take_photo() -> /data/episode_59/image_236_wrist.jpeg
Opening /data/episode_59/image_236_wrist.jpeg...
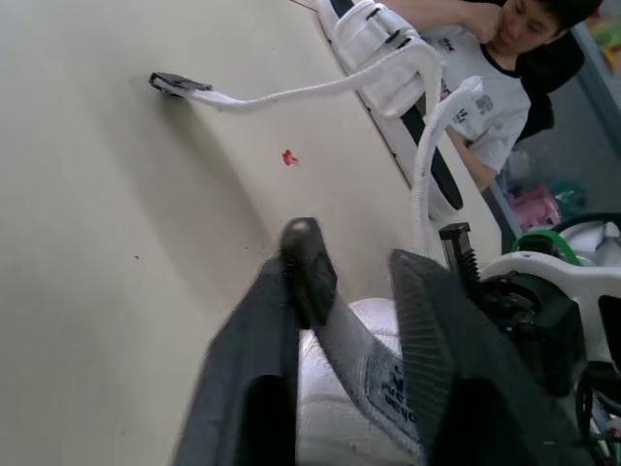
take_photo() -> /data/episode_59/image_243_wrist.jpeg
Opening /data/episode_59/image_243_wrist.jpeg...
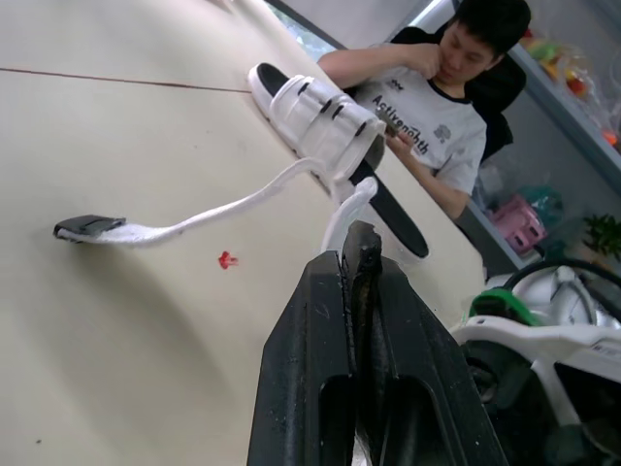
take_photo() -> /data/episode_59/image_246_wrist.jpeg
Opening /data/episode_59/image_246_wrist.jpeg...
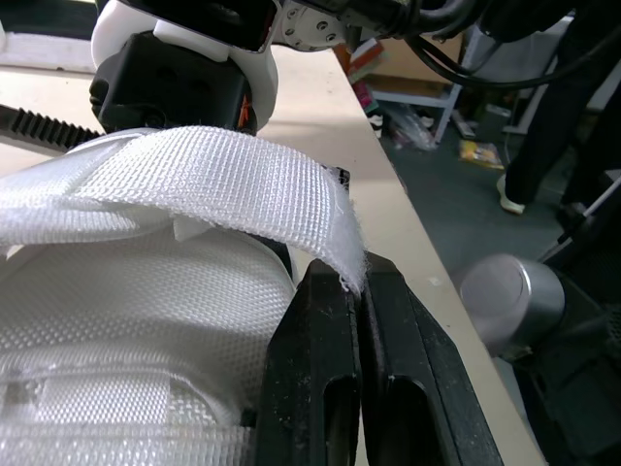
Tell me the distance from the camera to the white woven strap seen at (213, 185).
7 cm
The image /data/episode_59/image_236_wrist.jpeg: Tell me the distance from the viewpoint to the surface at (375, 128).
37 cm
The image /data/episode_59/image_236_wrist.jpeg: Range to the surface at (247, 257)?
16 cm
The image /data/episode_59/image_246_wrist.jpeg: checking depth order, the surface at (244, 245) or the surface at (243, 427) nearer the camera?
The surface at (243, 427)
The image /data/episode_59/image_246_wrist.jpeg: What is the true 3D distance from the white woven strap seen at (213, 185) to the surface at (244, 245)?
3 cm
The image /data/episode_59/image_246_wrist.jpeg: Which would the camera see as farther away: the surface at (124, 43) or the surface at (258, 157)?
The surface at (124, 43)
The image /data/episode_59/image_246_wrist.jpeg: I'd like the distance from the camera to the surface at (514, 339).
32 cm
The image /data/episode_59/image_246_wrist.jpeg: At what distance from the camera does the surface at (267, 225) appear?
7 cm
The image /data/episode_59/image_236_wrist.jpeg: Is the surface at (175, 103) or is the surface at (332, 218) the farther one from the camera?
The surface at (332, 218)
